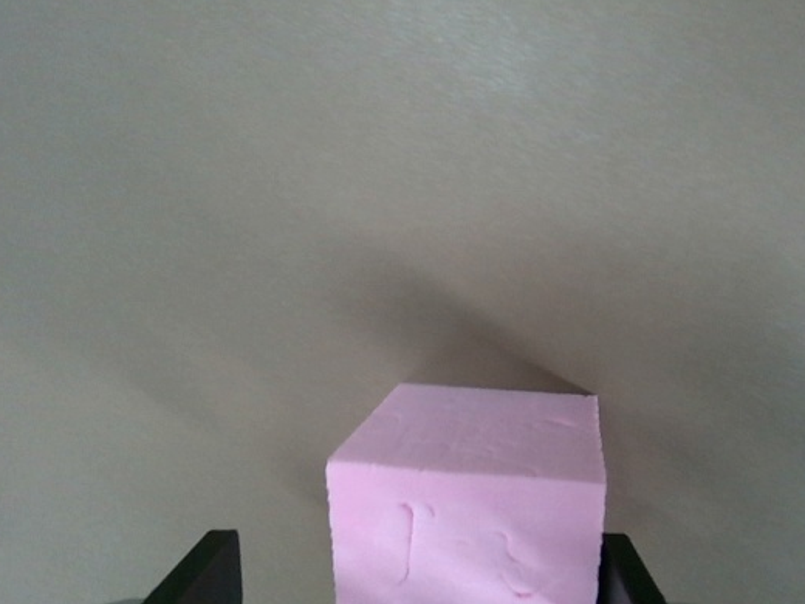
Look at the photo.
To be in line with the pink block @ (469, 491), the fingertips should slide 1.4 cm right.
